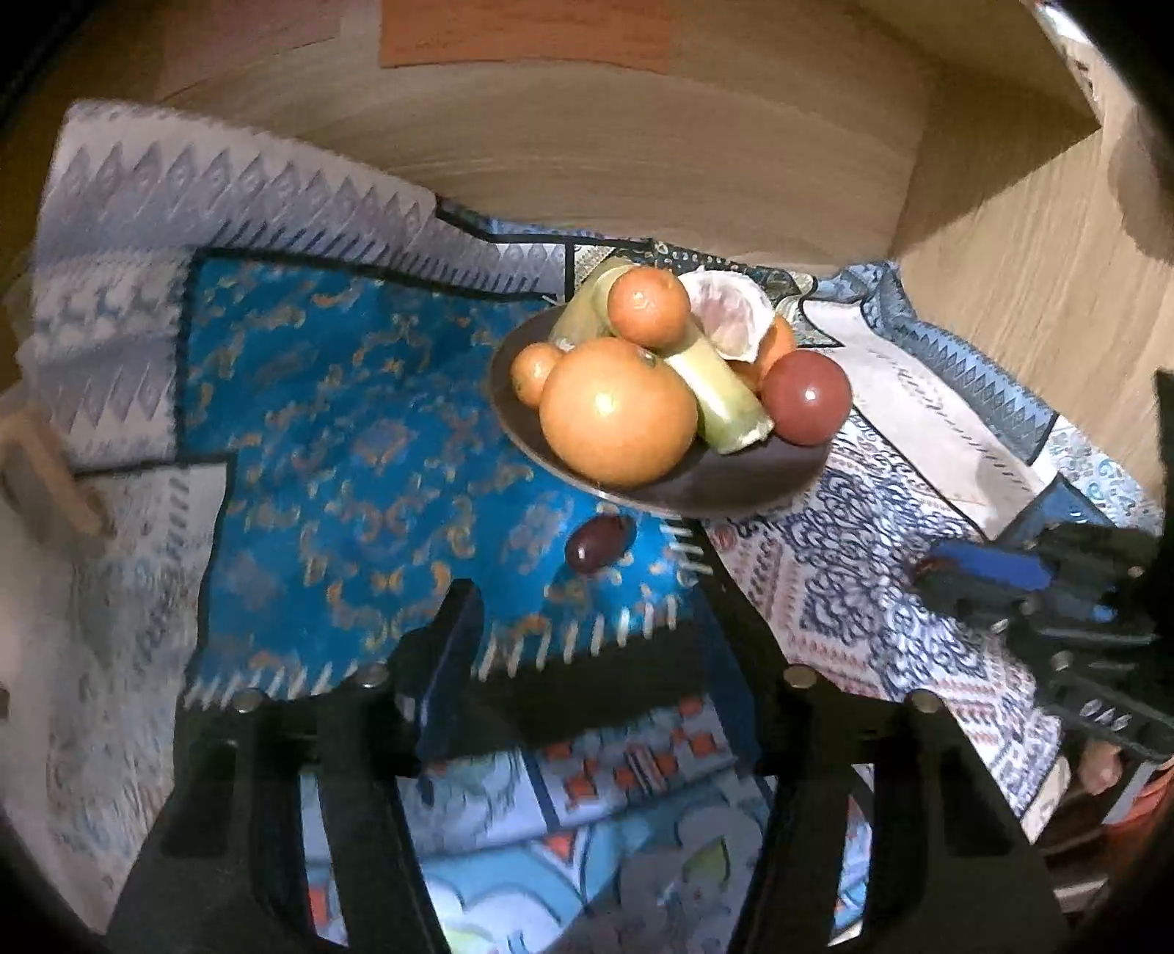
Q1. Putting the dark grape at (599, 541) into the spot the red round fruit at (806, 397) currently occupies means moving it which way in the image, right or left?
A1. right

Q2. Which way should the gripper drift, left or right, to bump into the red round fruit at (806, 397)?
A2. right

Q3. Scanning the photo from top to bottom, which of the red round fruit at (806, 397) or the dark grape at (599, 541) would you reach last?
A3. the dark grape

